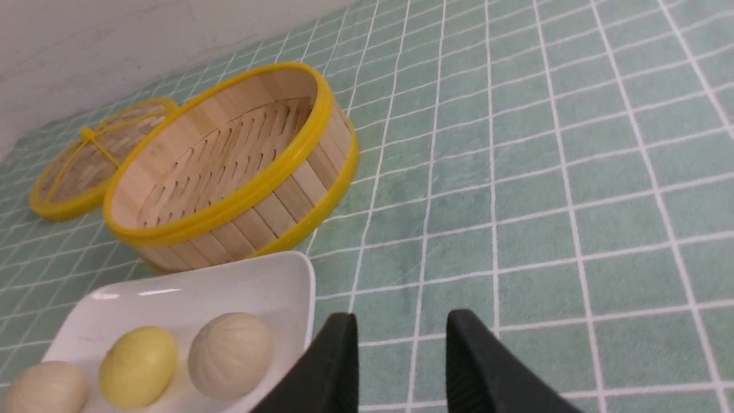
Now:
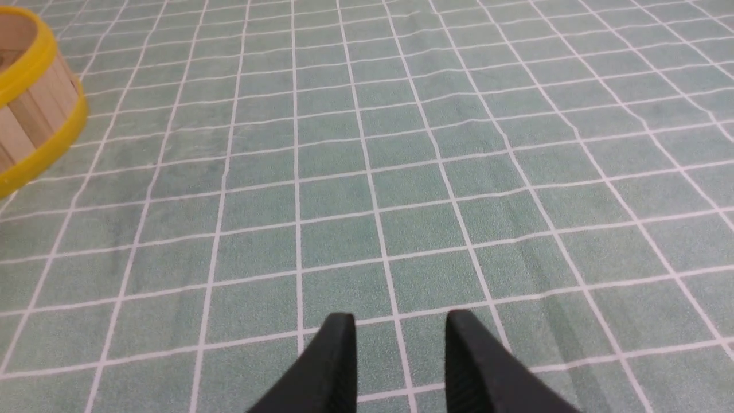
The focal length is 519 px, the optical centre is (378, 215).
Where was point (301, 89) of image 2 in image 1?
[558, 94]
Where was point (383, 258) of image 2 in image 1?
[692, 304]
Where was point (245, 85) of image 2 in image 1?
[497, 99]
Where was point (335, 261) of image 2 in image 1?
[631, 307]
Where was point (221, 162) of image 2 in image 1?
[487, 190]
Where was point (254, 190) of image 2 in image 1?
[525, 221]
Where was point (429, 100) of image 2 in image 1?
[723, 86]
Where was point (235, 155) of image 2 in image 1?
[500, 181]
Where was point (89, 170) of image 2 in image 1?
[370, 206]
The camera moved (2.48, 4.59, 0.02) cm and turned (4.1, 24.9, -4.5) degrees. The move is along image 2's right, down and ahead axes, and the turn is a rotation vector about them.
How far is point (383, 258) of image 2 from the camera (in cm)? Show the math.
Match in image 1: (692, 304)
Lens distortion: small
Without the rotation = (692, 304) rotated by (-4.1, -24.9, 4.5) degrees = (430, 341)
Parallax in y = 341 − 258 = 83 px
Pixels from centre = 341 − 215 = 126 px
Depth = (focal length × move down − pixels from centre × move ahead) ÷ parallax = (519 × 4.59 − 126 × 0.02) ÷ 83 = (2382.21 − 2.52) ÷ 83 = 2379.69 ÷ 83 = 28.7 cm
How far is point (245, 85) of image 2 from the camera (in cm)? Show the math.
Match in image 1: (497, 99)
Lens distortion: small
Without the rotation = (497, 99) rotated by (-4.1, -24.9, 4.5) degrees = (275, 139)
Parallax in y = 139 − 85 = 54 px
Pixels from centre = 139 − 215 = -76 px
Depth = (focal length × move down − pixels from centre × move ahead) ÷ parallax = (519 × 4.59 − (-76) × 0.02) ÷ 54 = (2382.21 − (-1.52)) ÷ 54 = 2383.73 ÷ 54 = 44.1 cm
